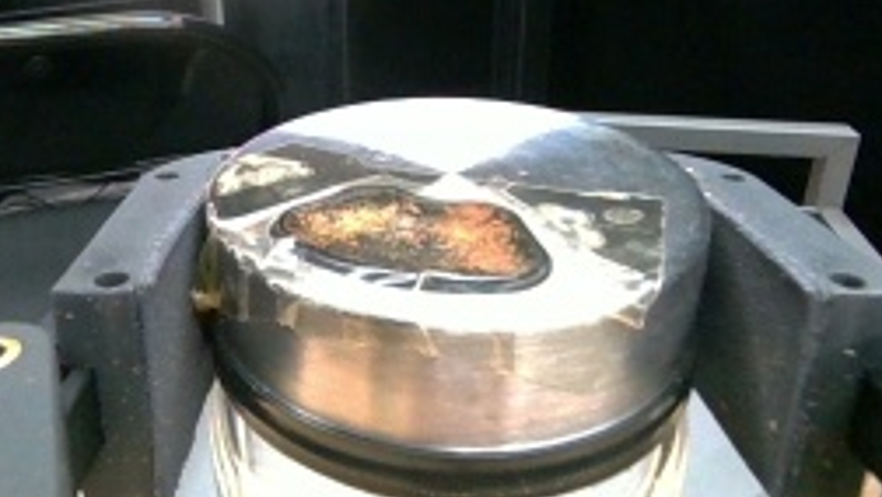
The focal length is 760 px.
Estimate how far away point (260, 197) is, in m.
0.083
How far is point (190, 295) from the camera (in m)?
0.082
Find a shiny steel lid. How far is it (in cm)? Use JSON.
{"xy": [453, 253], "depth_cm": 7.3}
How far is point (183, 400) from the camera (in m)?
0.080
